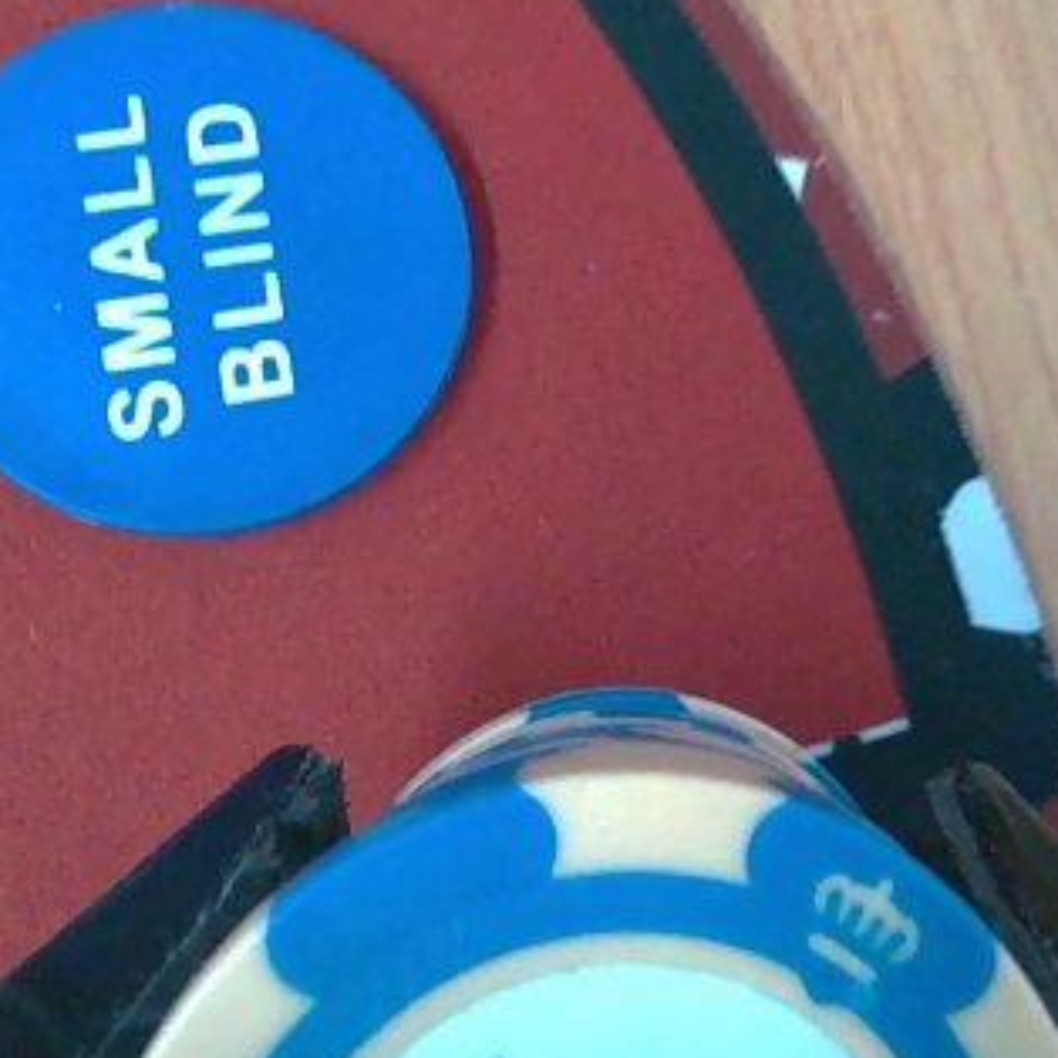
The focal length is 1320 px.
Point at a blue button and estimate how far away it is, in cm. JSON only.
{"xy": [190, 234], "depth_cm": 11.7}
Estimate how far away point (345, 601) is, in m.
0.116
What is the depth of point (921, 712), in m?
0.123
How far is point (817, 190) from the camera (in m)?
0.132
